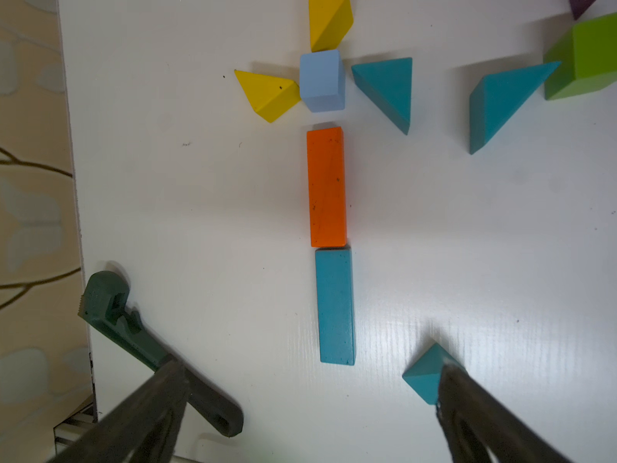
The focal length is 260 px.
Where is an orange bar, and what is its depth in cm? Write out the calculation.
Location: (326, 169)
Opposite edges: (309, 188), (344, 186)
Span in pixels = √((344 − 309)² + (188 − 186)²) = 35 px
Physical span ≈ 2.9 cm
Distance = focal length × physical span ÷ span in pixels = 260 × 2.9 ÷ 35 = 21.5 cm
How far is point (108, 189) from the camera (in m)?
0.296
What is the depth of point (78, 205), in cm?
31.2
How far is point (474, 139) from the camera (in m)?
0.179
